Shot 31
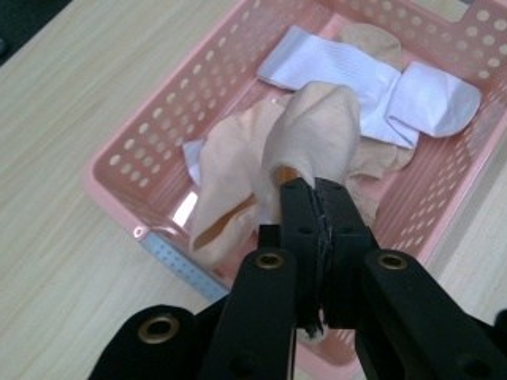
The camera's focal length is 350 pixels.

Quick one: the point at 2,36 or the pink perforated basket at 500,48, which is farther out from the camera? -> the point at 2,36
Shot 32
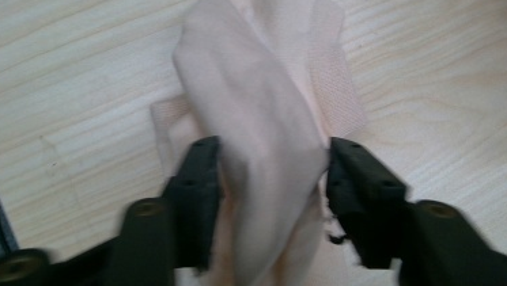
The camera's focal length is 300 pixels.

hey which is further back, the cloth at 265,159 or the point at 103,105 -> the point at 103,105
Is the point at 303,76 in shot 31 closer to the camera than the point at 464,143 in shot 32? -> no
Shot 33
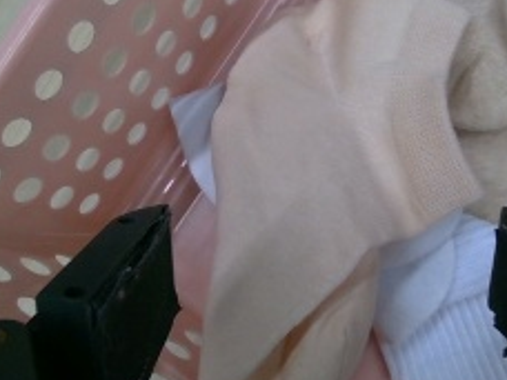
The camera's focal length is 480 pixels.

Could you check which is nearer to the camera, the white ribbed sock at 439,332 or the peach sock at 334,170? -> the peach sock
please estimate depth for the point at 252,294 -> ~11.7 cm
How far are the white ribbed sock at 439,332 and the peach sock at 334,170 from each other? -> ~6.9 cm
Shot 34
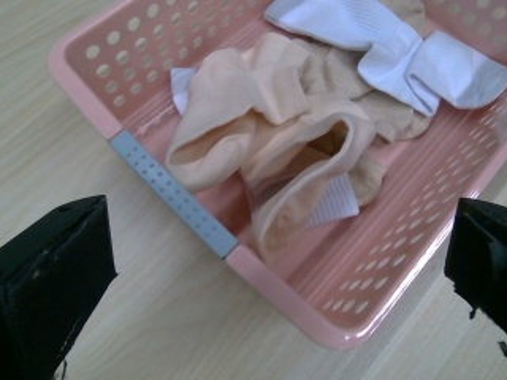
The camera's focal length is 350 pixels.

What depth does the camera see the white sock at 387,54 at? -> ~25.4 cm
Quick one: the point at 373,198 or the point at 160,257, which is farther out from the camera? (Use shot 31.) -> the point at 373,198
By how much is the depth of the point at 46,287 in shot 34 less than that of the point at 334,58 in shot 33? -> 9.5 cm
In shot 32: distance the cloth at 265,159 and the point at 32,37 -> ~14.0 cm
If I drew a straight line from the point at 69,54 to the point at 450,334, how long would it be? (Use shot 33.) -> ~14.2 cm
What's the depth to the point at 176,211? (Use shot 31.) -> ~30.4 cm
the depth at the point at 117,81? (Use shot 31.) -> ~35.2 cm
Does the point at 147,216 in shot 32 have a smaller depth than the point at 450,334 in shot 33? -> yes
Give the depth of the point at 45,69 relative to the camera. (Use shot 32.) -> ~14.7 cm
